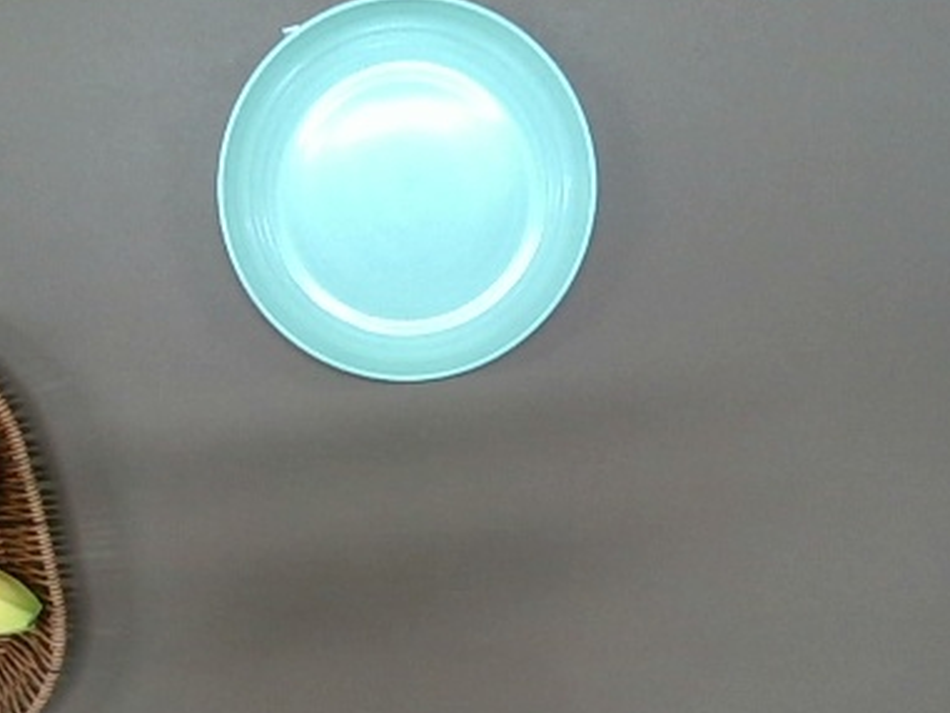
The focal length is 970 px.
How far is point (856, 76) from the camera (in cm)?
51.5
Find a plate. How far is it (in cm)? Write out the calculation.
Pixel: (405, 155)
Edges: (218, 186), (594, 186)
Size in pixels = 594 - 218 = 376 px
True size ≈ 19.7 cm
Depth = focal length · true size / size in pixels = 970 · 19.7 / 376 = 50.8 cm
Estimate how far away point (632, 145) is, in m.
0.52
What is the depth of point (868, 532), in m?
0.57
